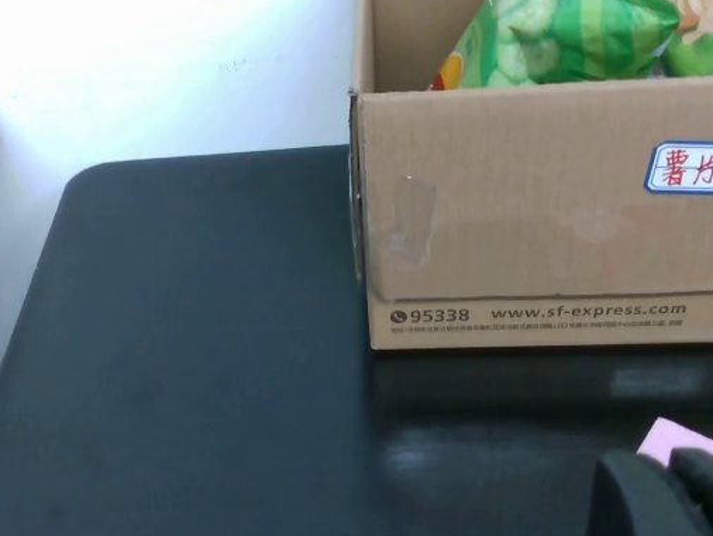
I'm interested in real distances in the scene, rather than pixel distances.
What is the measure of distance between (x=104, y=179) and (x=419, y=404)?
30.3cm

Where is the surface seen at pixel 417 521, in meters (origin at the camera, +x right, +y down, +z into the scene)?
(0.026, 0.107, 0.357)

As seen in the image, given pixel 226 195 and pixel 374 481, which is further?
pixel 226 195

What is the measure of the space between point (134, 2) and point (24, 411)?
29.5 cm

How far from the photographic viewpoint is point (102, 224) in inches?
21.59

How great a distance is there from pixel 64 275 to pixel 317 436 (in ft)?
0.677

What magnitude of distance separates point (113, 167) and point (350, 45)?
18.8 centimetres

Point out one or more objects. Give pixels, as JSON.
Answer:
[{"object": "pink cube", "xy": [688, 440]}]

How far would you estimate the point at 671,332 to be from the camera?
0.426 meters

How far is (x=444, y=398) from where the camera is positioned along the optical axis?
411mm

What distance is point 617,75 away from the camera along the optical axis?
379mm

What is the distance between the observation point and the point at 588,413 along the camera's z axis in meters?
0.400

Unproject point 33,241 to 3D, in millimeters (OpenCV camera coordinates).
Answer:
(-263, -21, 687)

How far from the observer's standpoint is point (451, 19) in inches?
21.33

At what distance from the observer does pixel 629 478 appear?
0.101 meters

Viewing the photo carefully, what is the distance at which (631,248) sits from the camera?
391mm

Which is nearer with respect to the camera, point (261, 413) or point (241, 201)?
point (261, 413)
